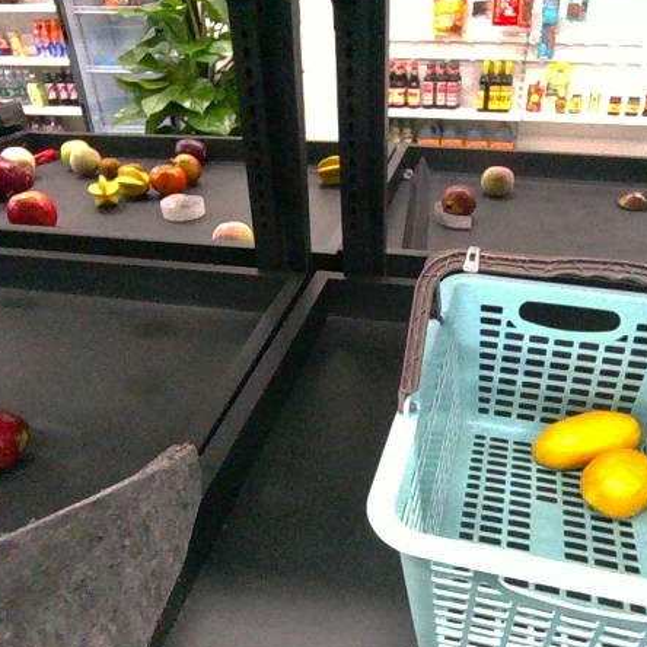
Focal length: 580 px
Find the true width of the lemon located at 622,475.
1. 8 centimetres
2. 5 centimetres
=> 1
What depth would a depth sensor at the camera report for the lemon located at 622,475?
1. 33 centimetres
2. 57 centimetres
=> 2
